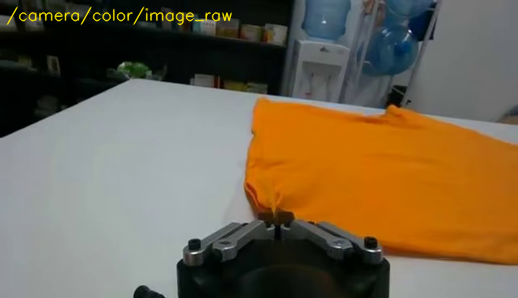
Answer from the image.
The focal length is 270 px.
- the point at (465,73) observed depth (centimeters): 193.0
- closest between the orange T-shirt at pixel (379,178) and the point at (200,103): orange T-shirt at pixel (379,178)
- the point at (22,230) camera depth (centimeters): 21.6
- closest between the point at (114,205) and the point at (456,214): point at (114,205)
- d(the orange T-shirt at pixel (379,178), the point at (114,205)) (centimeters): 32.3
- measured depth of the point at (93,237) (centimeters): 21.9
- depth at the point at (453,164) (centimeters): 42.5
